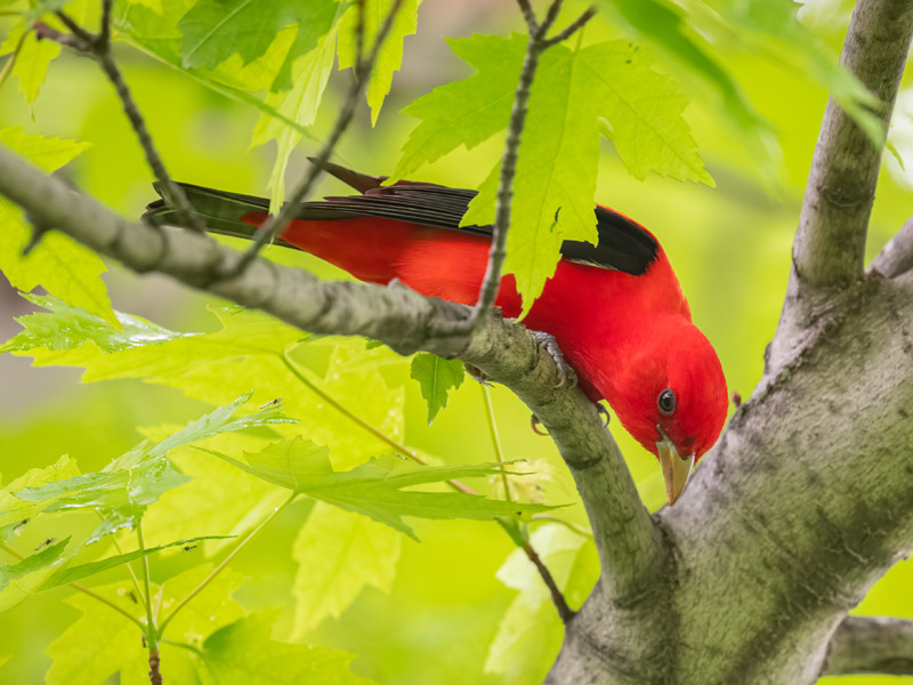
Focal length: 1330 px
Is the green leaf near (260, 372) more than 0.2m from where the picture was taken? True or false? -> true
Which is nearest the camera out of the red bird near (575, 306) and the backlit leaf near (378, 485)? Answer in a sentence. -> The closer one is the backlit leaf.
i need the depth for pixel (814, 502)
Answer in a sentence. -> It's 0.309m away.
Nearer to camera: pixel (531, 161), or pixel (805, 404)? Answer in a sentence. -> Pretty sure it's pixel (531, 161).
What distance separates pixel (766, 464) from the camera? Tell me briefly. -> Estimated at 0.316m.
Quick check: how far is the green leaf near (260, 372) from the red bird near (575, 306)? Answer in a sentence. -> I get 0.092m.
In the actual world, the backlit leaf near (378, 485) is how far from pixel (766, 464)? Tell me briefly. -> Looks like 0.095m.
